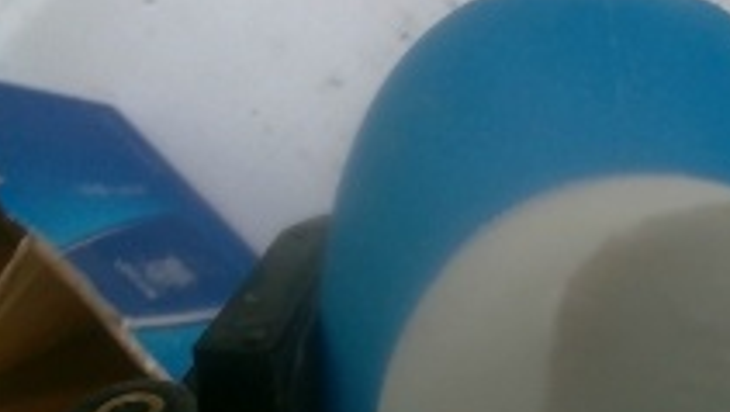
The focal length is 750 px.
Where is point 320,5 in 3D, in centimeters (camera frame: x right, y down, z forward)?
(-2.3, -11.3, 43.3)

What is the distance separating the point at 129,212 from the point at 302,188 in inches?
4.04

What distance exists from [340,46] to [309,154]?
0.063m

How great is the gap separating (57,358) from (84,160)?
0.337 ft

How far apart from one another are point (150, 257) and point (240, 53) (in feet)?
0.488

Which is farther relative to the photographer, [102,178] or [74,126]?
[74,126]

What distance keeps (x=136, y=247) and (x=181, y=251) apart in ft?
0.119

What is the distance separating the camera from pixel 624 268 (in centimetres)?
5.2

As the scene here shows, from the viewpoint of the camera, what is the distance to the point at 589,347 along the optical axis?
5.2 cm

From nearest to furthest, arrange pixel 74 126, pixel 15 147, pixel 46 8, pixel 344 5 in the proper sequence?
pixel 15 147
pixel 74 126
pixel 344 5
pixel 46 8

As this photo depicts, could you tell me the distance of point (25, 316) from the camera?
1.087 feet

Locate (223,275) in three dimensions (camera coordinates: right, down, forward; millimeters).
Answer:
(-69, 35, 391)

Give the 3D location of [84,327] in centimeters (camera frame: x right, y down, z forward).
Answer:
(-13.8, 6.1, 40.3)

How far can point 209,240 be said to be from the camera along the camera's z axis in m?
0.413

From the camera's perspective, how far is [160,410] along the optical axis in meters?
0.073

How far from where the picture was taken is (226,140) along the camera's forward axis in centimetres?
45.0

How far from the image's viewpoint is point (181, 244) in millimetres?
386

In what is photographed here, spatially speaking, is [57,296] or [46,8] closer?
[57,296]

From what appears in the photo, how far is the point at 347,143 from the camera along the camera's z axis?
433mm

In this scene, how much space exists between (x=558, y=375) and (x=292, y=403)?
0.031m

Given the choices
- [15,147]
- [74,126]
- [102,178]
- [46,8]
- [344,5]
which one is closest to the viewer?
[15,147]

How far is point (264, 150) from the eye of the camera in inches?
17.51

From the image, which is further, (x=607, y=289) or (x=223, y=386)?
(x=223, y=386)
